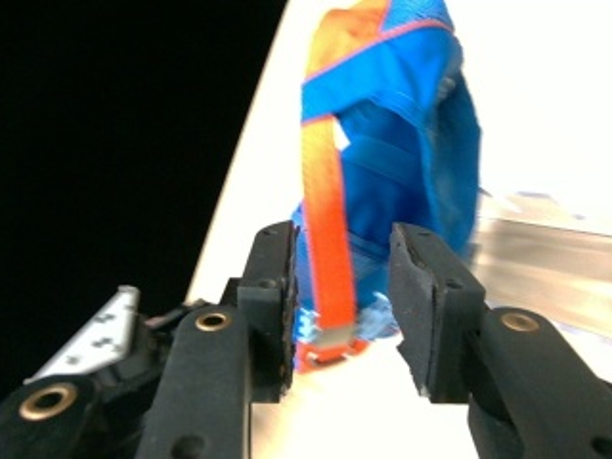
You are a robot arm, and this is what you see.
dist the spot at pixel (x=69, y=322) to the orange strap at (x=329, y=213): 44 in
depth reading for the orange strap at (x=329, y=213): 6 in
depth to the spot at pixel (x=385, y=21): 6 in
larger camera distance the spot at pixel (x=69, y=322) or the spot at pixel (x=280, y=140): the spot at pixel (x=69, y=322)
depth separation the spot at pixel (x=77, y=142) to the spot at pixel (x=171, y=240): 7 in
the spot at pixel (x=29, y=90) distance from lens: 37 in
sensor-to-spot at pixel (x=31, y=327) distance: 40 in
